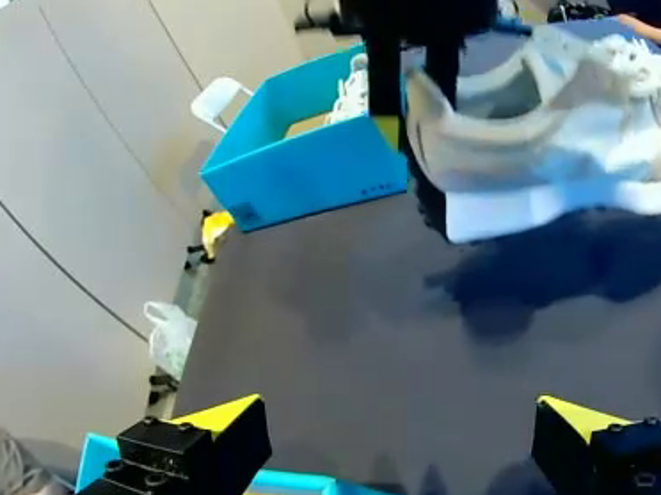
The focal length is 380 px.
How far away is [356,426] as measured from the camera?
0.34m

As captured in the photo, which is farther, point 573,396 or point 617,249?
point 617,249

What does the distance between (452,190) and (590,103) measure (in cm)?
11.1

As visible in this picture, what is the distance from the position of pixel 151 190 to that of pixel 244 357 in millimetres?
1748

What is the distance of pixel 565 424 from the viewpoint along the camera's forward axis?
0.08 metres

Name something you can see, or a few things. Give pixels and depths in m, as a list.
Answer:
- lifted shoe [587,135]: 0.183 m

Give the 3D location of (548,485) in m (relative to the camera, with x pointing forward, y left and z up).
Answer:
(0.222, -0.168, -0.196)

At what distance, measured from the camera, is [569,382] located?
0.27 m

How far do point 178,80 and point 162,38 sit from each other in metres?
0.33

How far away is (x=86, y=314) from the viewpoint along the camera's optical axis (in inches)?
51.88

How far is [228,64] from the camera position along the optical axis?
7.744 ft

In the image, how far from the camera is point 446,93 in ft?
0.73

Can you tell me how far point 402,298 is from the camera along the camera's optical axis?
0.42 meters

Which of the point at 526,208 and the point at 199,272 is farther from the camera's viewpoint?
the point at 199,272

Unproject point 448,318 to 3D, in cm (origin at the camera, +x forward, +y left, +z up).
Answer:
(37.5, -12.2, -7.5)

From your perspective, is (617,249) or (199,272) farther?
(199,272)

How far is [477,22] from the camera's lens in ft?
0.39

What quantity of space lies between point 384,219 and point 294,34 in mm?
2550
